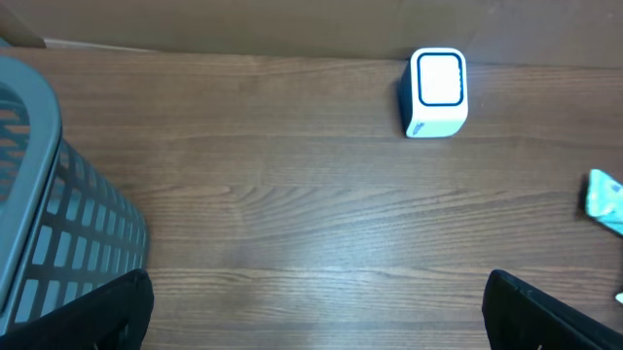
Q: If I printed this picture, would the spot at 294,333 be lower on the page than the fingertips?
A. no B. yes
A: B
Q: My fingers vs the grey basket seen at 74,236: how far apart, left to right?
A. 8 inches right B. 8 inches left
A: B
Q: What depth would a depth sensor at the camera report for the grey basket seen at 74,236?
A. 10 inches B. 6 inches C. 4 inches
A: A
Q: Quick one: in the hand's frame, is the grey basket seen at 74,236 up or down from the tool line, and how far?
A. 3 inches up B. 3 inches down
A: B
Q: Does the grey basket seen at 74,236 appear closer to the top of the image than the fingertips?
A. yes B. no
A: A
